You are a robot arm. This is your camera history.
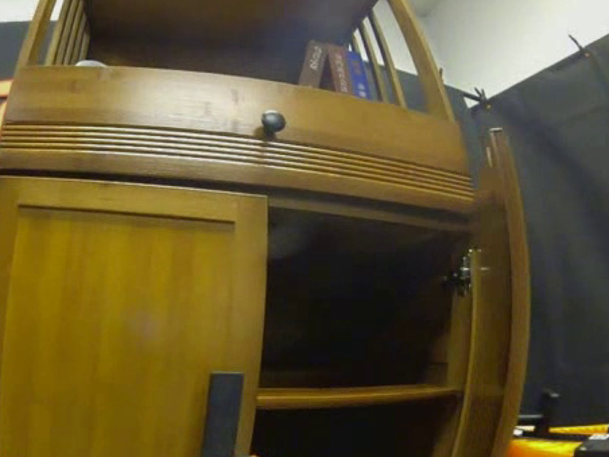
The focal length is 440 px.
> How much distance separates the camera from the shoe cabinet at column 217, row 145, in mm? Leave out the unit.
437
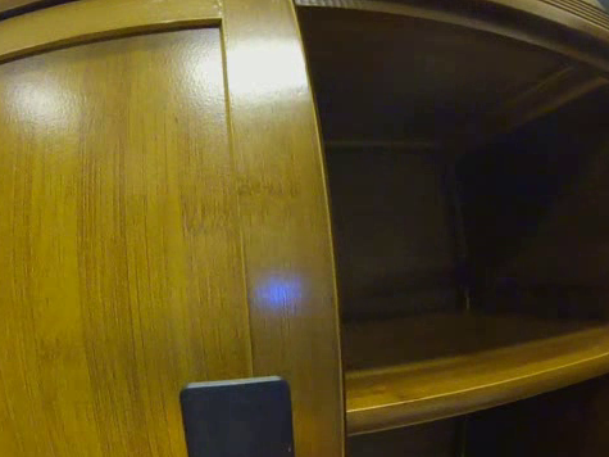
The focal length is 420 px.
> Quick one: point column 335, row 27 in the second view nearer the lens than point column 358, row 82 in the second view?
Yes
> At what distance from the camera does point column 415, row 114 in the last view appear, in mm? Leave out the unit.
406
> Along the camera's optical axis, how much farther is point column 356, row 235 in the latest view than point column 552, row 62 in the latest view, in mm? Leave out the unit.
303
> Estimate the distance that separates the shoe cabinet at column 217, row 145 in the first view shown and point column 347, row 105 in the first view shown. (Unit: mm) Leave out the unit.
182
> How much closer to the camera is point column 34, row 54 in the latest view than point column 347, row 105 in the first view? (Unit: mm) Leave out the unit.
372
